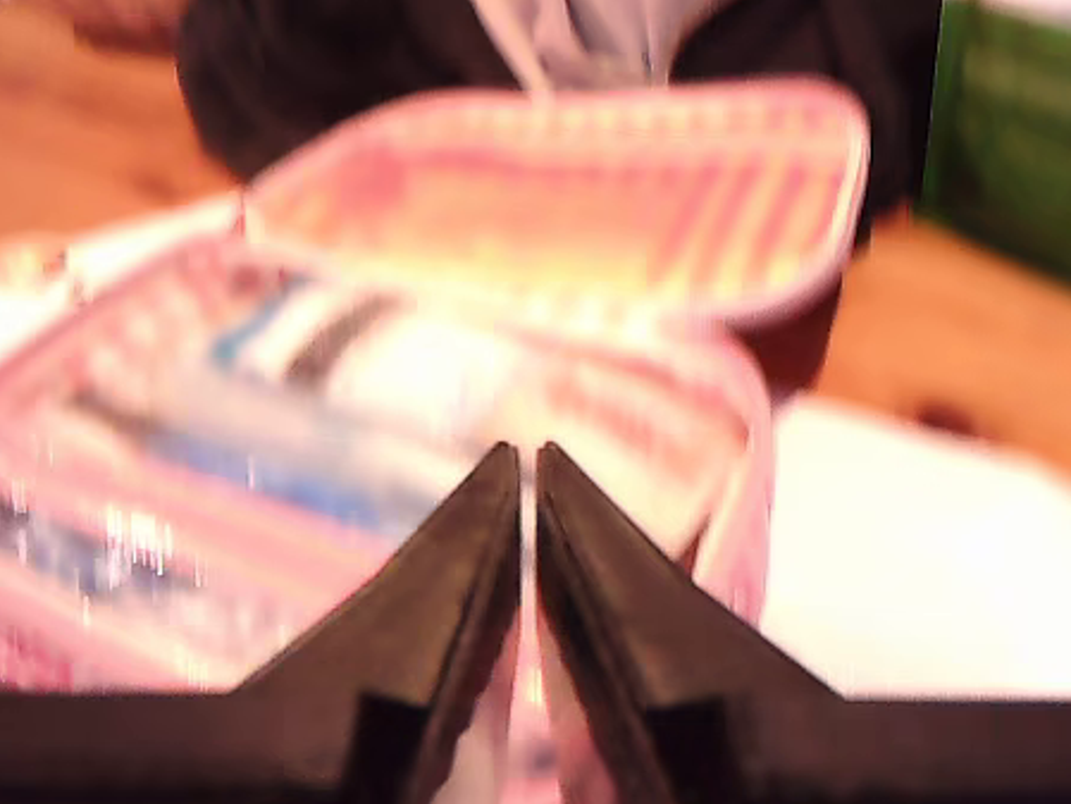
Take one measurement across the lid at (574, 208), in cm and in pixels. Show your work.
Actual size ≈ 24.4 cm
Opposite edges: (259, 220), (860, 198)
Size in the image = √((860 - 259)² + (220 - 198)²) = 601 px
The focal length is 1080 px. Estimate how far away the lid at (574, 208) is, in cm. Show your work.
Depth = focal length × actual size / size in the image = 1080 × 24.4 / 601 = 43.8 cm
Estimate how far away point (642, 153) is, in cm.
50.5
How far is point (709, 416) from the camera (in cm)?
35.0
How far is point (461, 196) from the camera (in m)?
0.493
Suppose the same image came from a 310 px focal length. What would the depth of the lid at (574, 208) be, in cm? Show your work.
Depth = focal length × actual size / size in the image = 310 × 24.4 / 601 = 12.6 cm
